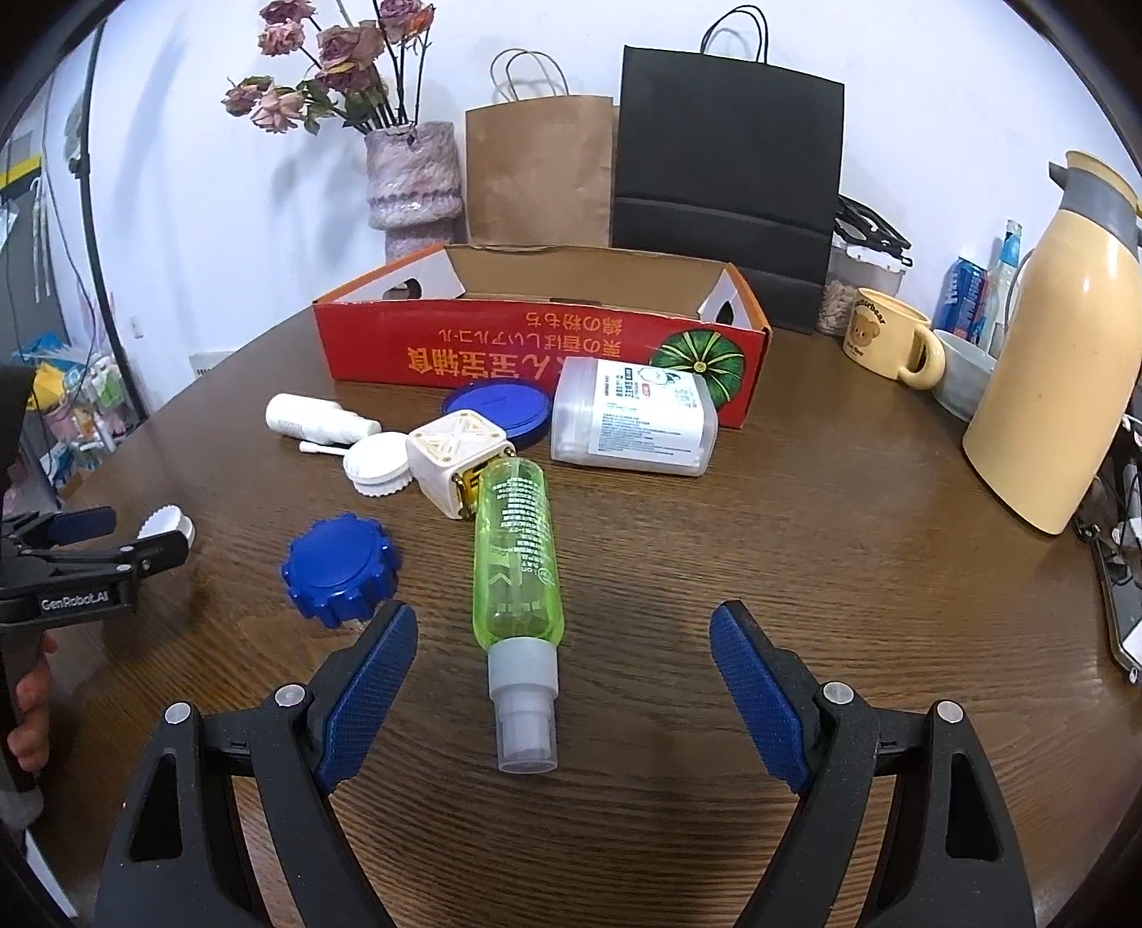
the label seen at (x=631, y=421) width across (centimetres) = 5.5
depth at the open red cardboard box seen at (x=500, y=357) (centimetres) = 27.5
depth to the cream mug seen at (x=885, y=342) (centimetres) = 34.9
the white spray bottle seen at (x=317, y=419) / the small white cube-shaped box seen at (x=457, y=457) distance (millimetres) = 117
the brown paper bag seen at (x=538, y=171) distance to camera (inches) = 17.5
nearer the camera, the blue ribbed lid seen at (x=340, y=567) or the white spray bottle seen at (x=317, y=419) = blue ribbed lid
